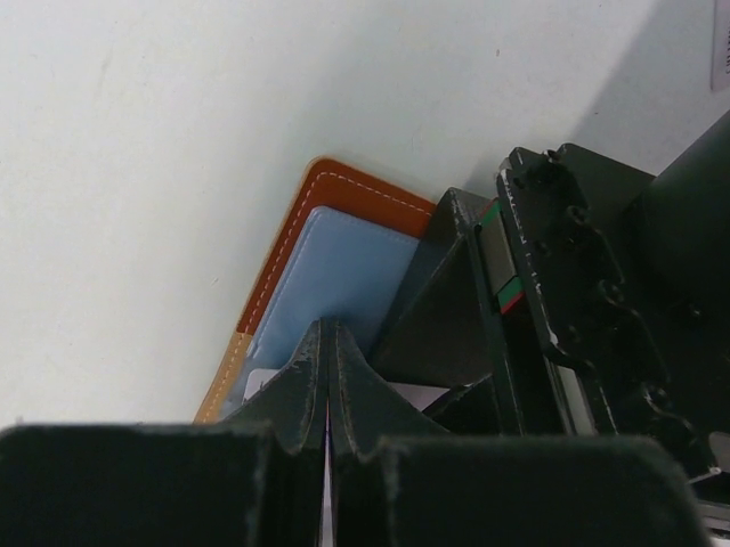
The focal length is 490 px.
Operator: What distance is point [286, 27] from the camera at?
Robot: 11.4 centimeters.
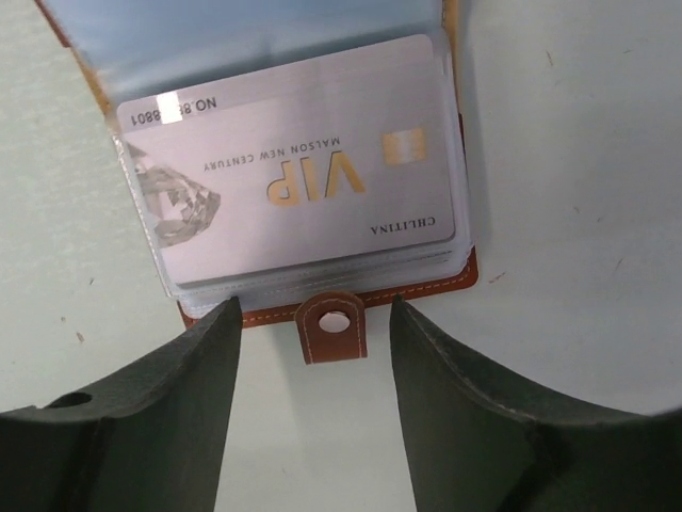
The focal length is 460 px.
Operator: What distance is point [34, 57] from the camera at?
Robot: 13.1 centimeters.
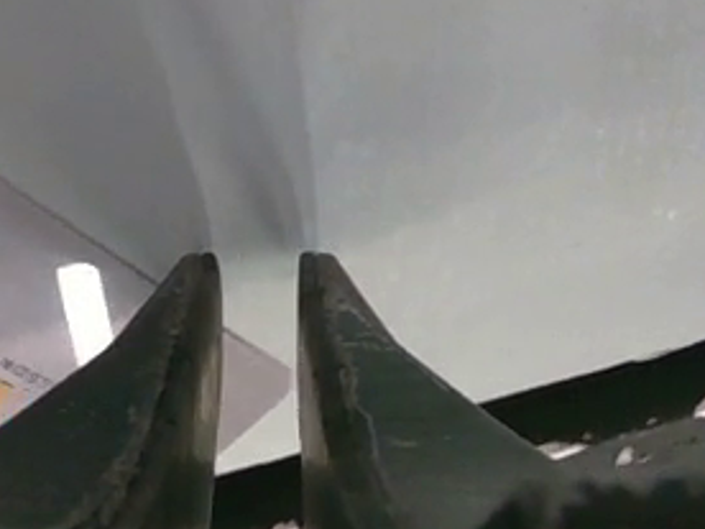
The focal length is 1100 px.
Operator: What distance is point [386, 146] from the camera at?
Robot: 14.9 centimeters.
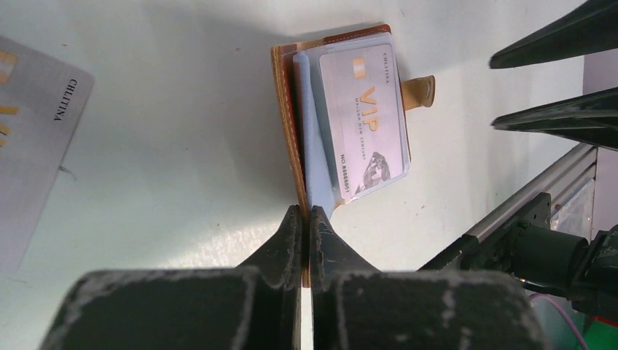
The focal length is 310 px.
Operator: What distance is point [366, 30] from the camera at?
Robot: 20.8 centimeters.
